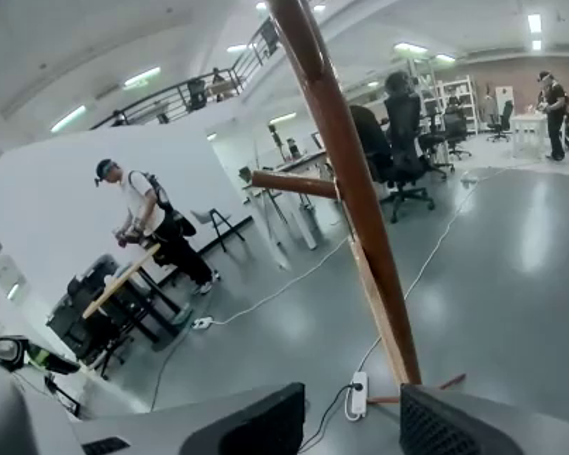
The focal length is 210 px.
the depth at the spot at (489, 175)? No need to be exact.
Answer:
188 cm
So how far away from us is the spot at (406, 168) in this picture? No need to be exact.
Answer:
162 cm
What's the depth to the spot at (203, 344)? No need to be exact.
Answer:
160 cm
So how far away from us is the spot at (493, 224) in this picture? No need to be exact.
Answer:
113 cm
